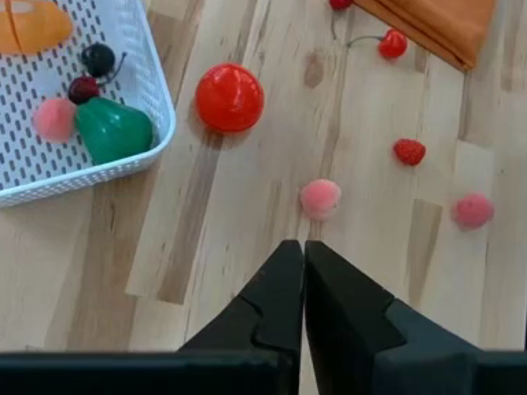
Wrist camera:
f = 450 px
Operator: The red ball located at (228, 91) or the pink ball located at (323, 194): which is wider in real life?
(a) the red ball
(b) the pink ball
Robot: a
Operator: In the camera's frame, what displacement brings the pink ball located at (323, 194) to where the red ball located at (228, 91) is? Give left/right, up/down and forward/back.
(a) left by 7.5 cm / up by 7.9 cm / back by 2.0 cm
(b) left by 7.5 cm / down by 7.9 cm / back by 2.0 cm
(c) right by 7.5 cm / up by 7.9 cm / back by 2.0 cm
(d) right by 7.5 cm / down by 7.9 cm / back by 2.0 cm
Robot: a
